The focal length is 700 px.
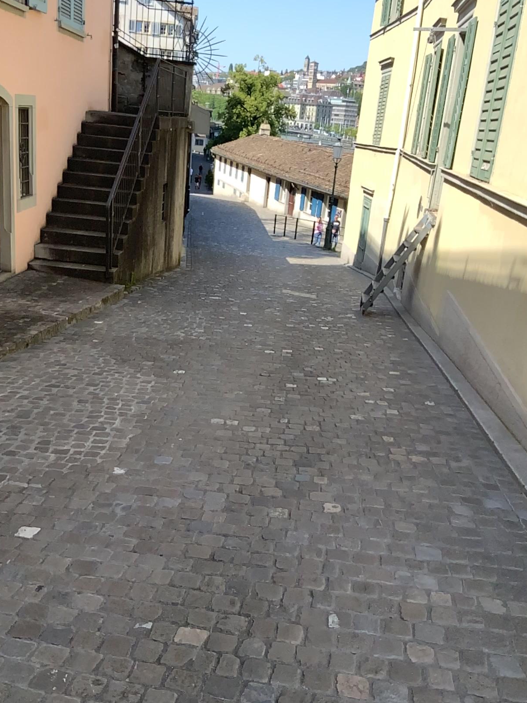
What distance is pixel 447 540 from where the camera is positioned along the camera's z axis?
298 centimetres

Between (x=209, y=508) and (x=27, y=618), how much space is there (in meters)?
1.01

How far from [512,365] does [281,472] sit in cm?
179

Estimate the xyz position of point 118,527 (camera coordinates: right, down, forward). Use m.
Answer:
(-0.61, 0.74, 2.93)

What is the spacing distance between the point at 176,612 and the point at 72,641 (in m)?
0.36

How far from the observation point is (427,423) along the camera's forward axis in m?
4.55

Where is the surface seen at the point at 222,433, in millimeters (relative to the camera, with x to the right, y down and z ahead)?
(-243, 484, 4127)

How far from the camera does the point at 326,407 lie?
4.73m

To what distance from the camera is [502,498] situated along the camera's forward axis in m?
3.43

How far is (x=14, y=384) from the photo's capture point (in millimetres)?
4795

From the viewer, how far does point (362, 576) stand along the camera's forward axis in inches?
105

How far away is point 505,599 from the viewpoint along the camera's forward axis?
8.49ft

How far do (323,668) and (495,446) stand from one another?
7.67 feet

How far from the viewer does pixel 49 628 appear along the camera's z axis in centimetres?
228

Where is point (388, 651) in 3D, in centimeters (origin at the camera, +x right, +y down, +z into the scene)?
(40, 97, 227)

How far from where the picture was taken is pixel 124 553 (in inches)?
108
